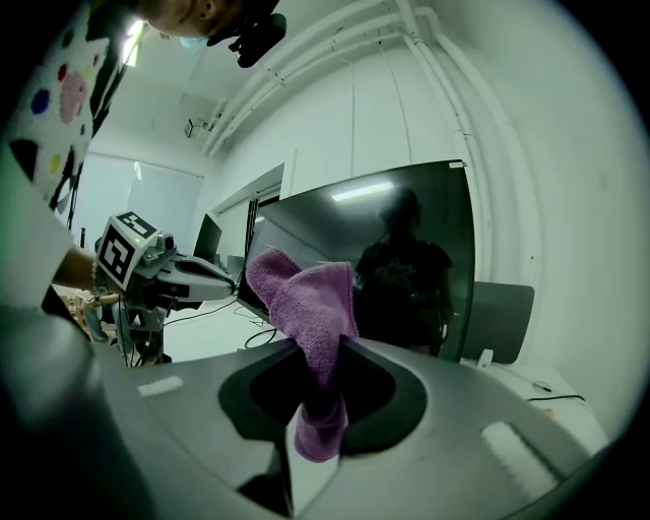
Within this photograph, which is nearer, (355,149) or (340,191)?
(340,191)

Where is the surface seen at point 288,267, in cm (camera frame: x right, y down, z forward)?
(-2.7, 0.6, 11.4)

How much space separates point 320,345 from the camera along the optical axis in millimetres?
82

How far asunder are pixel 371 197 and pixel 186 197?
319.6cm

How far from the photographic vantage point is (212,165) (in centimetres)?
227.5

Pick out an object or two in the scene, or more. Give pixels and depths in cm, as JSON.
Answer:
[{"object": "cloth", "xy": [304, 296], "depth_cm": 9.8}]

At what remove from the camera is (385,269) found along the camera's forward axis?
0.233 m

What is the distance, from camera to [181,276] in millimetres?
163

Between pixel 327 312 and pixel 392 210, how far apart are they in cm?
22.2

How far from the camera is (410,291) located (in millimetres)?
202

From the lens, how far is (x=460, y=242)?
17.1 cm

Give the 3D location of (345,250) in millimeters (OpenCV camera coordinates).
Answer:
(41, -18, 286)

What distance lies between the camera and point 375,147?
2.218 feet

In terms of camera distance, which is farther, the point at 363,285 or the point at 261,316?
the point at 261,316

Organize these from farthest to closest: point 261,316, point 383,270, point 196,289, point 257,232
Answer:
point 257,232 → point 261,316 → point 383,270 → point 196,289

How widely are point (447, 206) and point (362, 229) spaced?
146 mm

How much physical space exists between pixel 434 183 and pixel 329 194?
0.218 meters

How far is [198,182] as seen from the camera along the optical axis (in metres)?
2.149
